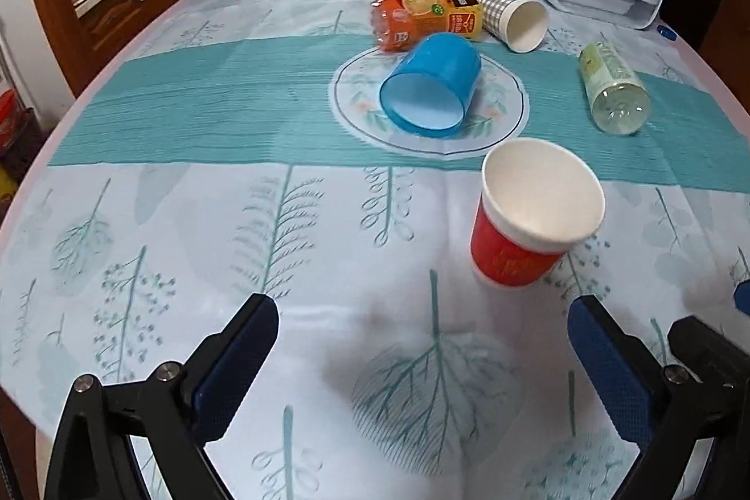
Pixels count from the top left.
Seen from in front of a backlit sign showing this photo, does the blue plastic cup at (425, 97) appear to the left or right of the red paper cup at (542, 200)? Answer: Left
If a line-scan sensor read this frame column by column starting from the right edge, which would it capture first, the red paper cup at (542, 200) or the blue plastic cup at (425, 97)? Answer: The red paper cup
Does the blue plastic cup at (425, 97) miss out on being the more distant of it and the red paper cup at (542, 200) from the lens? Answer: No
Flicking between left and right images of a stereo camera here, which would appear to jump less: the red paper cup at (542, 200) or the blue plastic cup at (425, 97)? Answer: The blue plastic cup
